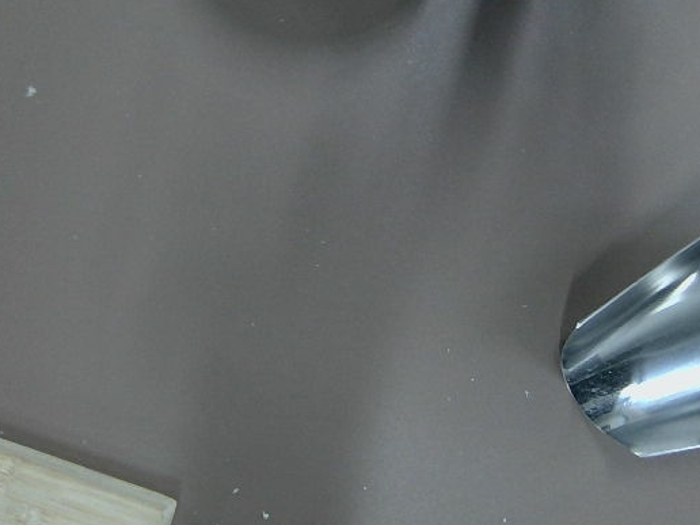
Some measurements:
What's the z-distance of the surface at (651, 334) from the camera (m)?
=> approximately 0.283 m
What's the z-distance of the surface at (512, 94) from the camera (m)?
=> approximately 0.306 m
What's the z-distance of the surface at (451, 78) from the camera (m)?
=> approximately 0.309 m
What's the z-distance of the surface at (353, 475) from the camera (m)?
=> approximately 0.314 m
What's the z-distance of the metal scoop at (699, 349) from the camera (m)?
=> approximately 0.279 m
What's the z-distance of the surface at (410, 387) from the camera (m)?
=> approximately 0.312 m
